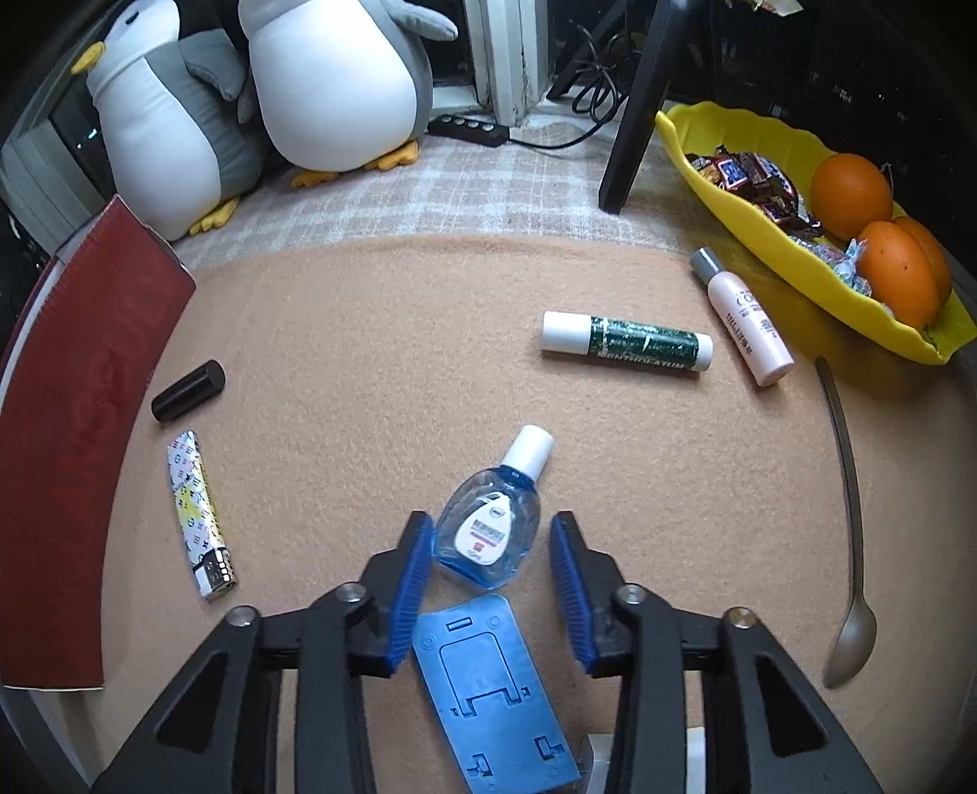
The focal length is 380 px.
estimated width of the small blue bottle: 28 mm.
the small blue bottle real-world length: 56 mm.
